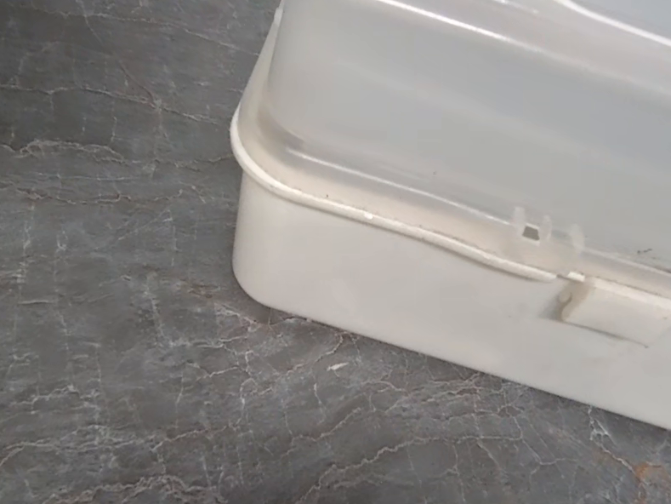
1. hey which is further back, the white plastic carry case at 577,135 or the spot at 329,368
The spot at 329,368.
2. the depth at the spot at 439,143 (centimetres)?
16.0 centimetres.
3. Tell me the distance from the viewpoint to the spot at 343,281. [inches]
7.8 inches.
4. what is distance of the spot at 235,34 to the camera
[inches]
14.1 inches.
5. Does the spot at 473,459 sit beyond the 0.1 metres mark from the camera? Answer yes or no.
Yes.
